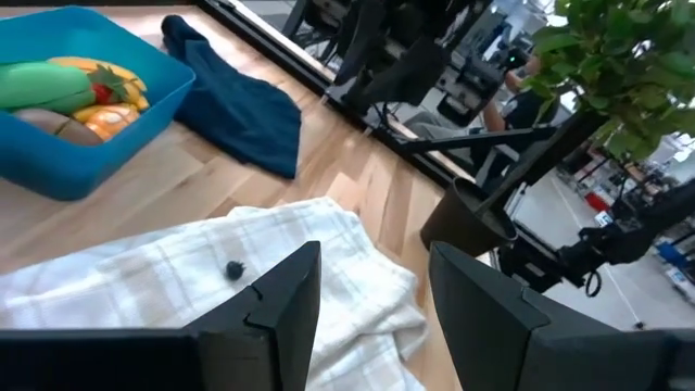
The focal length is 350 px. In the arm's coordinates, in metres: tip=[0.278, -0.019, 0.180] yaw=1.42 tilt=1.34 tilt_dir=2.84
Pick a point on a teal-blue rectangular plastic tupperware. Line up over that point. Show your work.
Teal-blue rectangular plastic tupperware: at (61, 168)
Spot straight below the gripper: below the image
Error right in the image: about -0.153 m
Error up in the image: about 0.131 m
Image right, in the arm's axes = (cos(yaw), sin(yaw)) = (cos(1.42), sin(1.42)) = (0.150, 0.989)
Image up, in the arm's axes = (-sin(yaw), cos(yaw)) = (-0.989, 0.150)
Move = error right * image right + error up * image up = -0.153 * (0.150, 0.989) + 0.131 * (-0.989, 0.150) = (-0.153, -0.132) m
Target = tip + move = (0.278, -0.019) + (-0.153, -0.132) = (0.125, -0.151) m
Distance to move = sqrt((-0.153)^2 + (-0.132)^2) = 0.202 m
Lined up before moving (within 0.02 m)? 0.202 >= 0.02, so no
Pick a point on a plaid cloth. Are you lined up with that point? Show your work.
Plaid cloth: at (146, 280)
Spot straight below the gripper: below the image
Error right in the image: about -0.068 m
Error up in the image: about 0.083 m
Image right, in the arm's axes = (cos(yaw), sin(yaw)) = (cos(1.42), sin(1.42)) = (0.150, 0.989)
Image up, in the arm's axes = (-sin(yaw), cos(yaw)) = (-0.989, 0.150)
Move = error right * image right + error up * image up = -0.068 * (0.150, 0.989) + 0.083 * (-0.989, 0.150) = (-0.092, -0.055) m
Target = tip + move = (0.278, -0.019) + (-0.092, -0.055) = (0.186, -0.074) m
Distance to move = sqrt((-0.092)^2 + (-0.055)^2) = 0.107 m
Lined up (within 0.02 m)? 0.107 >= 0.02, so no
